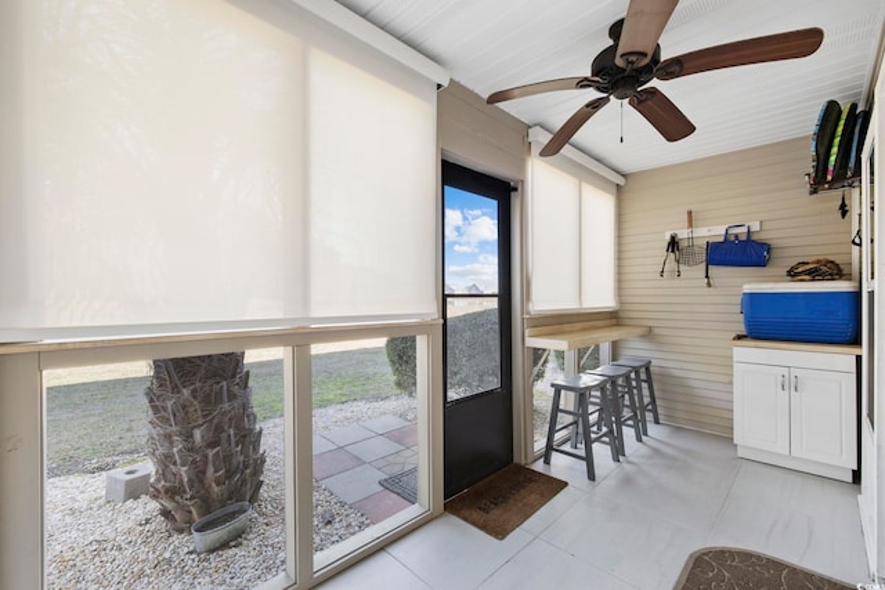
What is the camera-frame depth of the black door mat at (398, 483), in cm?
260.6
